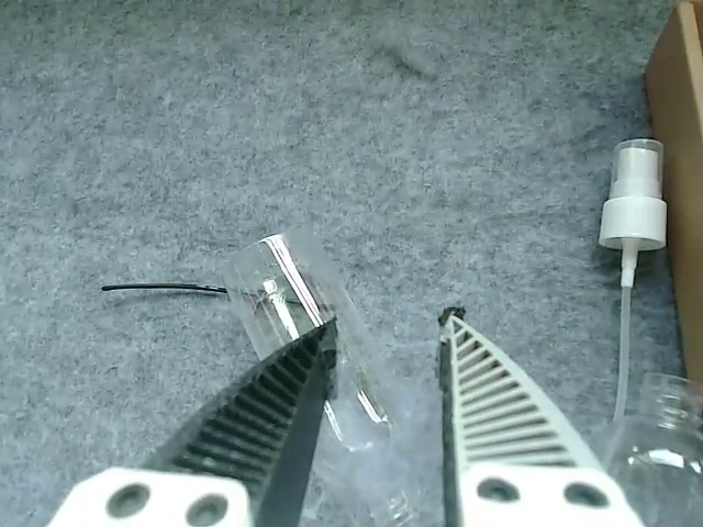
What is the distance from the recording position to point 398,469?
0.192m

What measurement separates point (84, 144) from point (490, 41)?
0.216m

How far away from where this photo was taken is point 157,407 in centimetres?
21.6

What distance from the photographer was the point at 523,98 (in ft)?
0.757

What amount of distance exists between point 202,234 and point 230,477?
169mm

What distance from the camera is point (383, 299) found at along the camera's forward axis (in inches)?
8.38

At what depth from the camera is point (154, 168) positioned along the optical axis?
0.253m

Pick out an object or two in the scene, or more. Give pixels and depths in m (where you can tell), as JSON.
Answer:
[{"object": "thin black strand", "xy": [164, 286]}, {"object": "cardboard box", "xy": [679, 165], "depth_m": 0.189}, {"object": "clear bottle", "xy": [287, 288]}, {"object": "grey carpet", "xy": [219, 110], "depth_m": 0.258}]

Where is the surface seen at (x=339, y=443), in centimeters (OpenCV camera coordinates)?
(-0.5, 7.2, 19.8)

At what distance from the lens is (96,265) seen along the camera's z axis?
242 millimetres

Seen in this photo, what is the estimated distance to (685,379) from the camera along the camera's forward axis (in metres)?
0.184

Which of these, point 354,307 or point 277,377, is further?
point 354,307

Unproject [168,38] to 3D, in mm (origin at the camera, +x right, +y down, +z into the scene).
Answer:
(-102, -125, 278)

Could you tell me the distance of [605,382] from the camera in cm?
18.9

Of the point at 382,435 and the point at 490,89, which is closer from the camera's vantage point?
the point at 382,435

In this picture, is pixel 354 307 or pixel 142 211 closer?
pixel 354 307

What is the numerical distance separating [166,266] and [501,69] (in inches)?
7.27

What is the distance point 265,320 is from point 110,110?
0.151 meters
